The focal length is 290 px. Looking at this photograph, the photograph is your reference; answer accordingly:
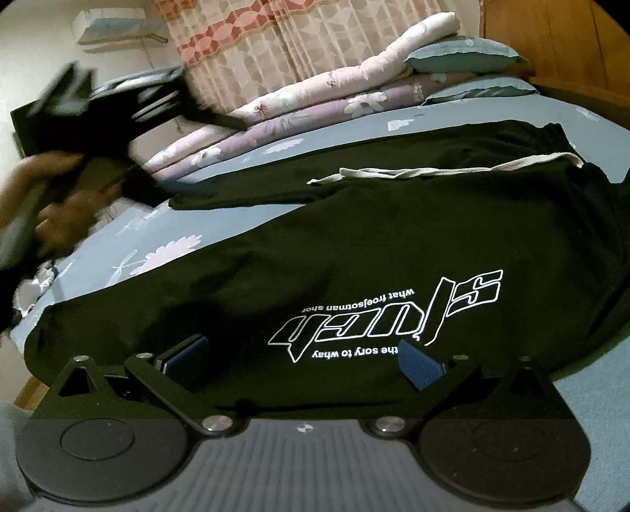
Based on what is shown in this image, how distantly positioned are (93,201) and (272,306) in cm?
15.6

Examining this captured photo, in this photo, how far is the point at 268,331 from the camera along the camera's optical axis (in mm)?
201

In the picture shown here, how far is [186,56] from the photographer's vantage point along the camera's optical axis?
2.185 metres

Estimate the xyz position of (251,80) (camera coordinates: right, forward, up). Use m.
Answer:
(-0.504, 2.241, 1.737)

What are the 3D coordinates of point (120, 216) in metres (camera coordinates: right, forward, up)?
(-0.916, 1.223, 0.270)

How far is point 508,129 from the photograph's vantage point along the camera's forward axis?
0.298 m

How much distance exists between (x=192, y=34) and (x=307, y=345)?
319.6cm

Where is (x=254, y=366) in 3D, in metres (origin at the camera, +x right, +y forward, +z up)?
(-0.033, 0.180, -0.061)

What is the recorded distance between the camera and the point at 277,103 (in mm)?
1043

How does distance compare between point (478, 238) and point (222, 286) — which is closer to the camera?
point (478, 238)

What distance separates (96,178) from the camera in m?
0.162

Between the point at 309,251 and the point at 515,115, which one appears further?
the point at 515,115

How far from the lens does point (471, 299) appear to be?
14.7 cm

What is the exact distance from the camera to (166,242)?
497 millimetres

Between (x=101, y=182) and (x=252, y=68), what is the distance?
8.816 ft

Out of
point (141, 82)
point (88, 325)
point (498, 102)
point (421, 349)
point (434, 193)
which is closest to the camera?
point (421, 349)

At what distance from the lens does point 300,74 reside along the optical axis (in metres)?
2.088

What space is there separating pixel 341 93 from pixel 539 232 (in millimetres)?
1011

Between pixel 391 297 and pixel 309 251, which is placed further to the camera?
pixel 309 251

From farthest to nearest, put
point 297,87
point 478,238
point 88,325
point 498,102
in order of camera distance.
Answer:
point 297,87 → point 498,102 → point 88,325 → point 478,238

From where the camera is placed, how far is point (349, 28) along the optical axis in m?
1.717

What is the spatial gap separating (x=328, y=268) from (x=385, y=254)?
4.7 cm

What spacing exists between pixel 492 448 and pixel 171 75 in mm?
224
